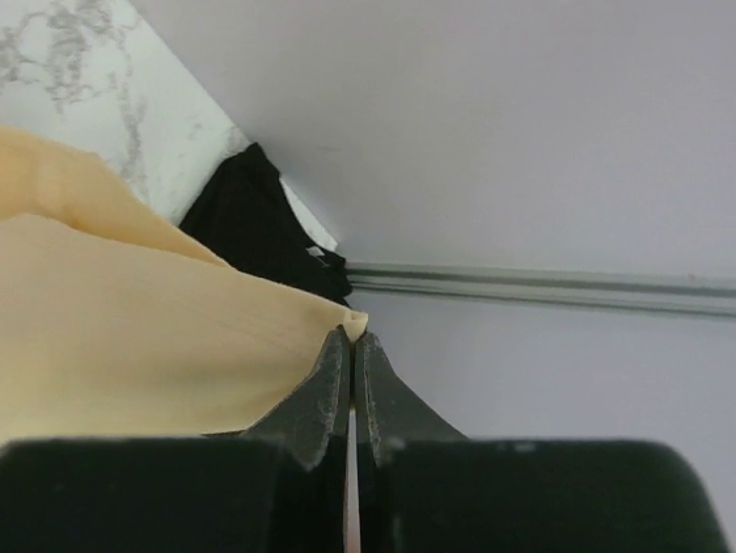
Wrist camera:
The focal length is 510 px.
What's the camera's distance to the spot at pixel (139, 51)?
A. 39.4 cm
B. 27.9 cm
A. 39.4 cm
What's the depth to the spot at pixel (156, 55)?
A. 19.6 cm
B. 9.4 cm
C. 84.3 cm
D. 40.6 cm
D. 40.6 cm
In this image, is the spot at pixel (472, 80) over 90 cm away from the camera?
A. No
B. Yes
A. No
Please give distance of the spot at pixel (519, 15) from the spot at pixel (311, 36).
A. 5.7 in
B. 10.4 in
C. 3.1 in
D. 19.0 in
A. 5.7 in
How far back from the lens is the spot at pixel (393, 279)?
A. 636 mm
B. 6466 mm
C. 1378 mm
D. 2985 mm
A. 636 mm
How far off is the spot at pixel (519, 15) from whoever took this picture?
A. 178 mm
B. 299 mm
B. 299 mm
